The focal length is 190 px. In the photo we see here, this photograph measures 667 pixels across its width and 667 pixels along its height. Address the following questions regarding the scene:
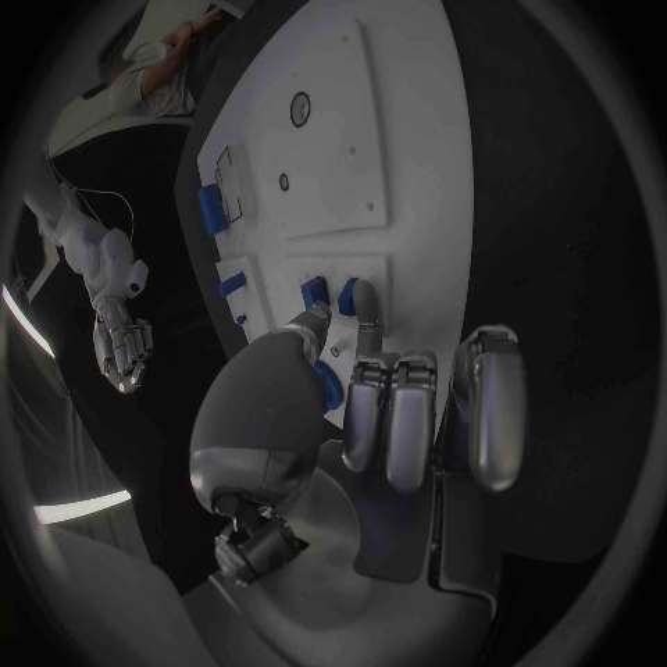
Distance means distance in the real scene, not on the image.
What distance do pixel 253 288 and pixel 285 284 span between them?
6.0cm

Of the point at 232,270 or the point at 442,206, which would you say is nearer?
the point at 442,206

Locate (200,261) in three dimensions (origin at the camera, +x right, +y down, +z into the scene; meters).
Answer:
(-0.386, -0.165, 0.437)

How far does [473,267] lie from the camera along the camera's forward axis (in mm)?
93

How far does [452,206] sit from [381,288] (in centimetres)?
6.3

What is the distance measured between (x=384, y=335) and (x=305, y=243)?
96 millimetres

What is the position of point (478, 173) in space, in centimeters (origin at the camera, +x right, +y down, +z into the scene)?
(7.5, -6.8, 6.9)

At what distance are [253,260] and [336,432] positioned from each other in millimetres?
235

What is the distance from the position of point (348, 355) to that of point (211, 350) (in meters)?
1.403

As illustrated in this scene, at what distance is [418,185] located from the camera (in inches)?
3.55

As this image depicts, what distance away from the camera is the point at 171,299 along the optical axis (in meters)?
0.904

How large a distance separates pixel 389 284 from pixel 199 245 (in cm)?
51.0

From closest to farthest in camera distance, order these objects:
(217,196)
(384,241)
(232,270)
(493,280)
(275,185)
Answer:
(493,280) < (384,241) < (275,185) < (217,196) < (232,270)

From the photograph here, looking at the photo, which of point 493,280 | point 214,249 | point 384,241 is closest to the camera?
point 493,280

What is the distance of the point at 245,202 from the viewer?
17.2cm

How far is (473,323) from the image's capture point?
4.15 inches

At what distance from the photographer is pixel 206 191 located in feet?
0.648

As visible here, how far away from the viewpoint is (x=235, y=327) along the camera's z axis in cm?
42.2

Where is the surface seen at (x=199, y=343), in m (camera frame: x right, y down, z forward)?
(-0.981, 0.051, 1.136)

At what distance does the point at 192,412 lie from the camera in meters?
1.124

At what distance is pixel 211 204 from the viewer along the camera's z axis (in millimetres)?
208

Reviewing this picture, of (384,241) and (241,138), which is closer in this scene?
(384,241)
